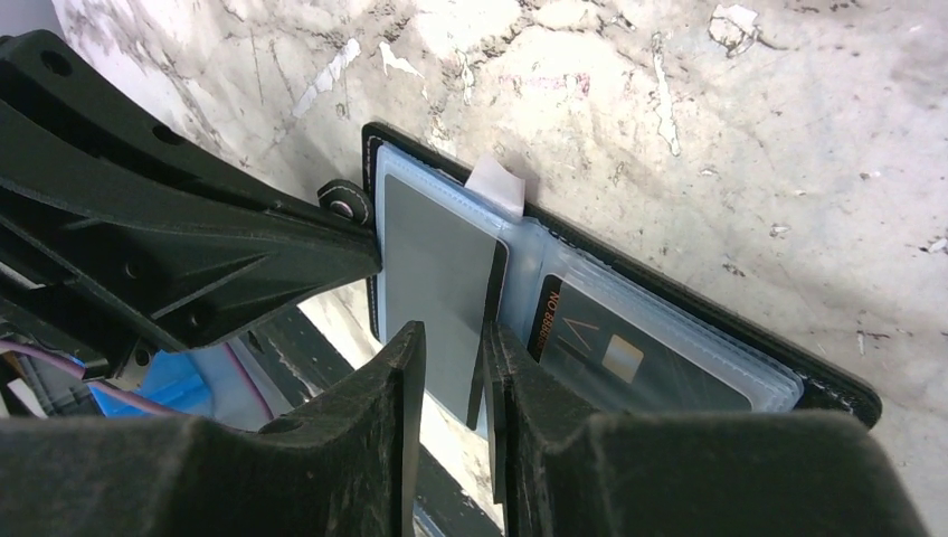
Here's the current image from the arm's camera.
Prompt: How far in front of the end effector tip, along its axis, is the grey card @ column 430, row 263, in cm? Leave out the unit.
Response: 2.2

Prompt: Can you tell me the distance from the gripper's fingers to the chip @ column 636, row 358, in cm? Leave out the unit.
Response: 5.7

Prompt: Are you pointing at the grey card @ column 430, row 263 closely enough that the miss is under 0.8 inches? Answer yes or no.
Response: Yes

